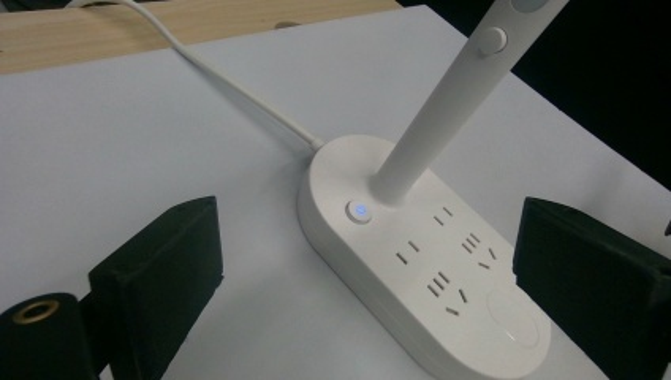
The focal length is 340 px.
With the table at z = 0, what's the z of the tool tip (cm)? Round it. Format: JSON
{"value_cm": 10}

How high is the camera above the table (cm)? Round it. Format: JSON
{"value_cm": 19}

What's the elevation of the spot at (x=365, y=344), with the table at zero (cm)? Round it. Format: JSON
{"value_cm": 0}

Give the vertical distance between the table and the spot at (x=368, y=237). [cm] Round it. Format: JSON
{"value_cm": 3}

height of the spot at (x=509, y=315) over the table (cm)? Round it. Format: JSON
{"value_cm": 3}

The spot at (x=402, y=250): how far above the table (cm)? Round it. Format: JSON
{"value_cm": 3}

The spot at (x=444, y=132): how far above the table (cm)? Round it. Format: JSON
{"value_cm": 9}

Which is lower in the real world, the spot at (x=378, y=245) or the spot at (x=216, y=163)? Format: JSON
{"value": "spot at (x=216, y=163)"}

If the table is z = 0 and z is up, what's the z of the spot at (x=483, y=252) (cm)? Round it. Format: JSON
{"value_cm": 3}

